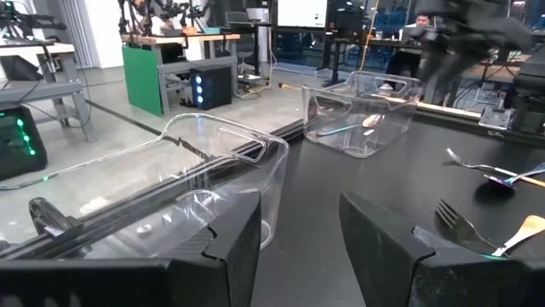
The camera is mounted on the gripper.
vertical fingertip jog to the fork at column 460, row 225 in wrist frame: down: 13.3 cm
the fork at column 460, row 225 lateral offset from jaws: right: 20.9 cm
the fork at column 460, row 225 offset from the jaw tips along pointing direction: 18.2 cm
